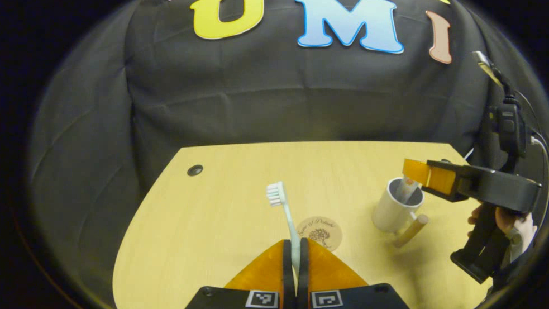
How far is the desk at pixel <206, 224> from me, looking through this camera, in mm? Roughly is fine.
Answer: Close to 400 millimetres.
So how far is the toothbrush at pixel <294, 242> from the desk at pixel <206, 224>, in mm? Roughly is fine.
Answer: Around 358 millimetres.
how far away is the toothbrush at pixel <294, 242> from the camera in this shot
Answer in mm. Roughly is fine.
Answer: That's 123 millimetres.
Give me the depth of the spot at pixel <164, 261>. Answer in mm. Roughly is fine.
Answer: That's 299 millimetres.
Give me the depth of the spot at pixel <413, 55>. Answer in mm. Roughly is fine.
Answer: Roughly 473 millimetres.
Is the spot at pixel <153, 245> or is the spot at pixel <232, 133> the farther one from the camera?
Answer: I'd go with the spot at pixel <232, 133>.
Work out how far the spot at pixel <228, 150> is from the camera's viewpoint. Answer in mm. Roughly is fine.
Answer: 704 millimetres.
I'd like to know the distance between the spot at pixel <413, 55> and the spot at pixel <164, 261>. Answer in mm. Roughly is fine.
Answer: Around 1177 millimetres, point to point.
